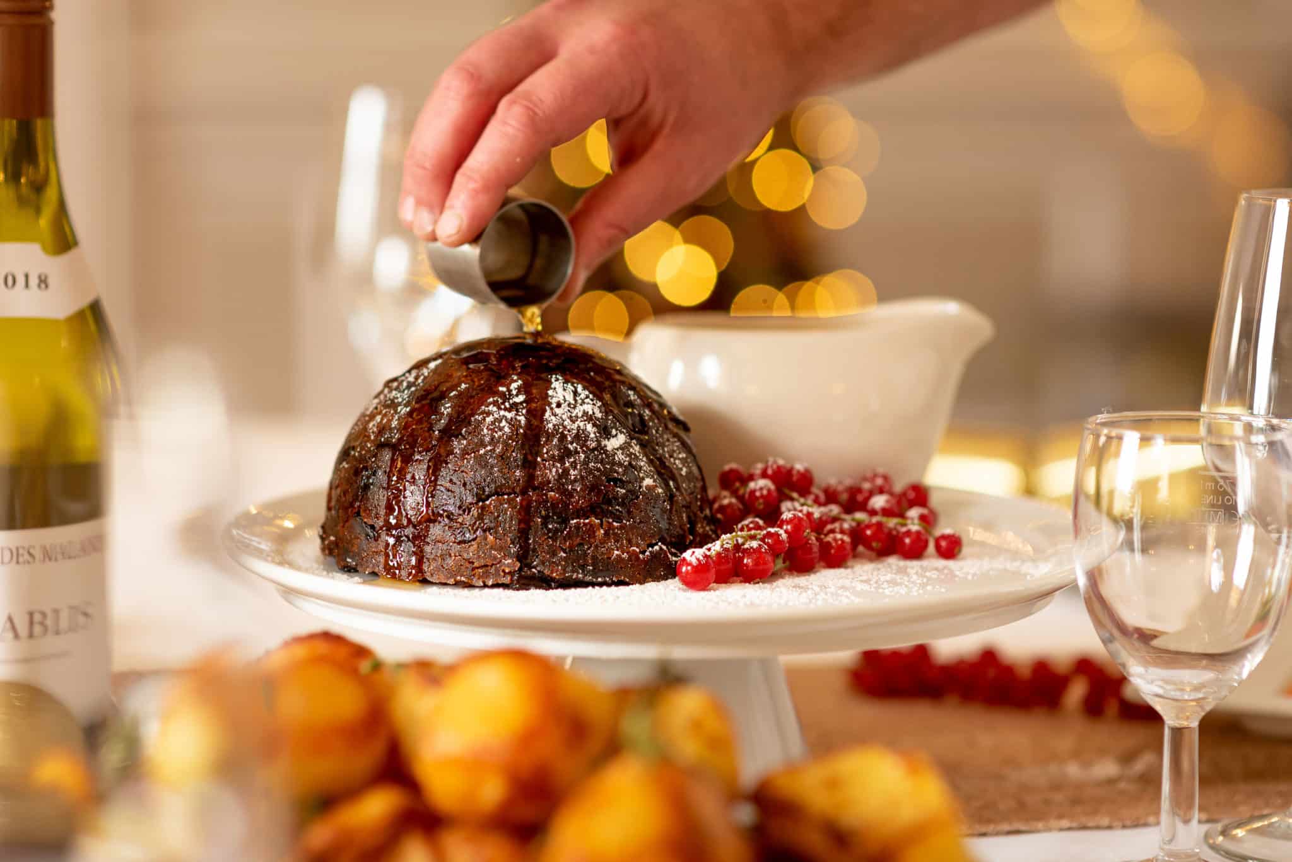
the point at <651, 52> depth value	855 mm.
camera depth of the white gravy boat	860 mm.
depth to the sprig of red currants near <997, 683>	845 mm.
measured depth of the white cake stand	606 mm.
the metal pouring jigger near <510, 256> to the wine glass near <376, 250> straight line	206 mm.
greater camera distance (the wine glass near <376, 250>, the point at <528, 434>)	The wine glass near <376, 250>.
